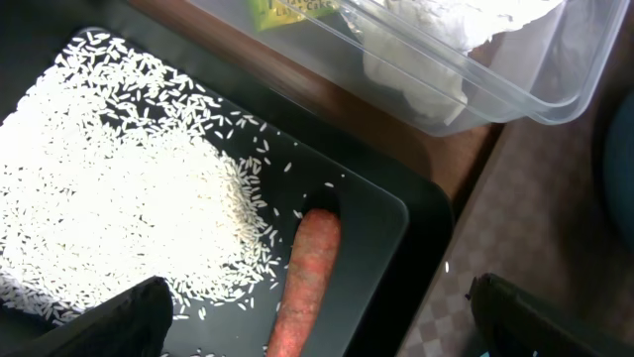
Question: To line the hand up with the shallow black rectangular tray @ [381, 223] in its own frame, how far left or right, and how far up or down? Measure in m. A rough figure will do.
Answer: right 0.04 meters, down 0.05 meters

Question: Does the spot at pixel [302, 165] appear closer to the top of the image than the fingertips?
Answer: yes

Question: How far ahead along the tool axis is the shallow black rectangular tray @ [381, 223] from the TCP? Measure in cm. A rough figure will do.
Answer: 12 centimeters

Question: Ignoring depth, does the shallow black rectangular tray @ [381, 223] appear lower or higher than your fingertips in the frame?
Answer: higher

